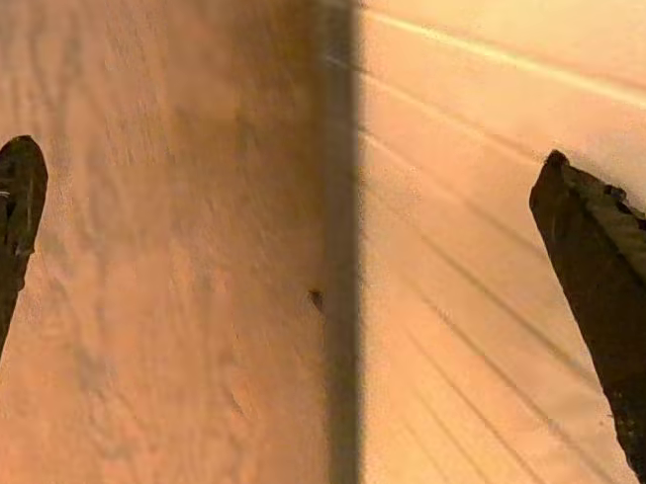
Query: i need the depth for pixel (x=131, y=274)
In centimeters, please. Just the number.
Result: 52.3
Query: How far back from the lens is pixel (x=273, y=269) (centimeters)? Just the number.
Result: 57.8
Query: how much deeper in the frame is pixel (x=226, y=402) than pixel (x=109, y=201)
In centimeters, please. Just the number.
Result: 13.5
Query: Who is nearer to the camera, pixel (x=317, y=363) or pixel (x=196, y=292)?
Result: pixel (x=196, y=292)
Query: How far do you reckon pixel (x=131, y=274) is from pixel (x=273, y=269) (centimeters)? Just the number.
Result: 12.8
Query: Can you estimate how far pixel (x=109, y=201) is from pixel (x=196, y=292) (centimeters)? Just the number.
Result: 11.7
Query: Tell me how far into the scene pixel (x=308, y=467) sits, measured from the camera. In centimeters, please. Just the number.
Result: 70.7
